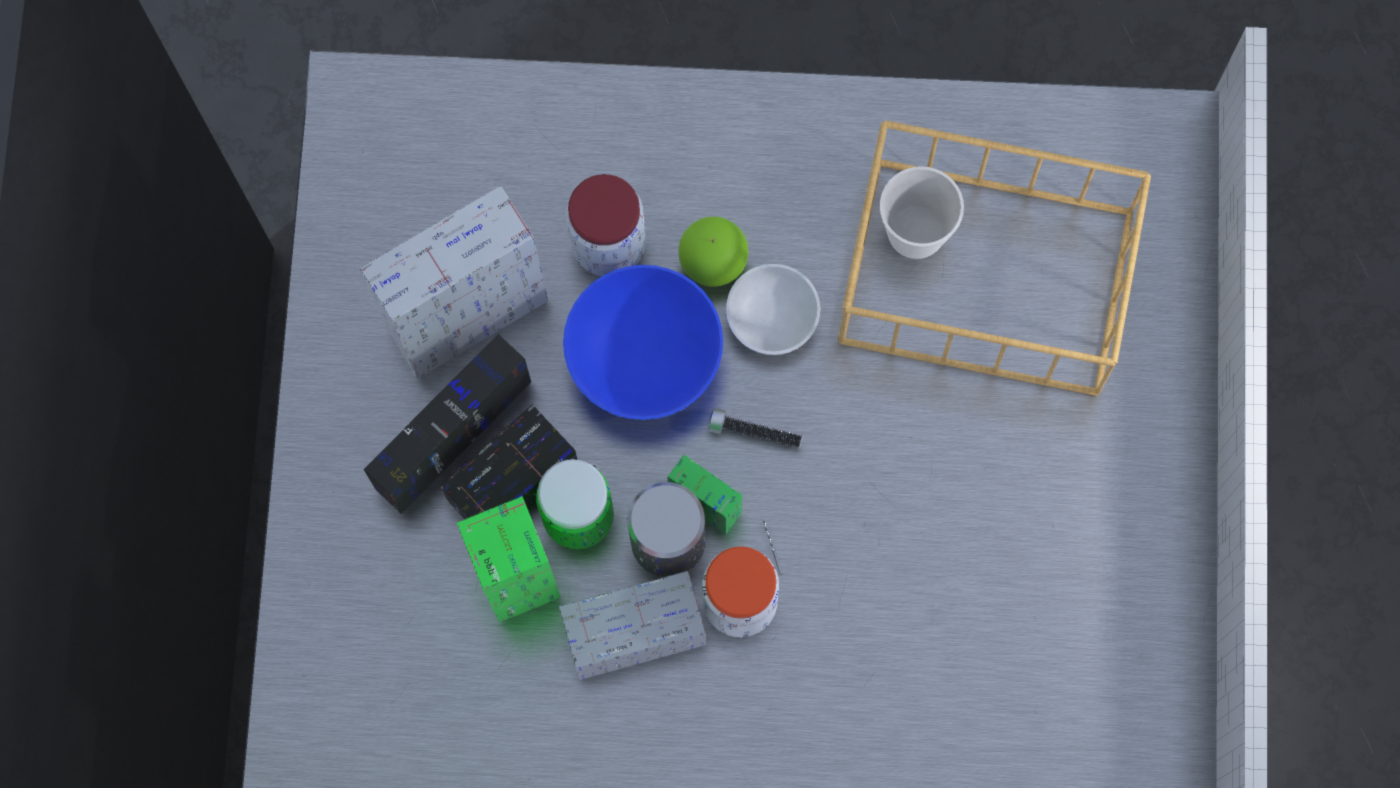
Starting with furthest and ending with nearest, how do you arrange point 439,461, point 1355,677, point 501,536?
point 1355,677 → point 439,461 → point 501,536

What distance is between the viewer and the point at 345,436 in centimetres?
269.7

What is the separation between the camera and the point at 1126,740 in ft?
8.575

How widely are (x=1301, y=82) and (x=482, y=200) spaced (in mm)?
1464

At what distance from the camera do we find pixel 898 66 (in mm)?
3583

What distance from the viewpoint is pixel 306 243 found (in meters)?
2.747

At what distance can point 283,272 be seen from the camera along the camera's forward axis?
3520 mm

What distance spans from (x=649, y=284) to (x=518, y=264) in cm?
17.7

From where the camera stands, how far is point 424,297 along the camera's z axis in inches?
98.77

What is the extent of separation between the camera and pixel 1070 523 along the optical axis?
2.667m

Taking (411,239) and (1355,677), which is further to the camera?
(1355,677)

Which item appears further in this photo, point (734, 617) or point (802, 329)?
point (802, 329)

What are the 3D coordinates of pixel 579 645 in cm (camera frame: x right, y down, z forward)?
(-11.5, 24.0, 256.7)

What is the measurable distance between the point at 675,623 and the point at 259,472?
3.423 feet

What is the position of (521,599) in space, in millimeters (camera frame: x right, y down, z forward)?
(-172, 198, 2584)

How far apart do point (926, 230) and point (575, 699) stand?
1.950ft

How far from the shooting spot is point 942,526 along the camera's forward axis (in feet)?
8.752
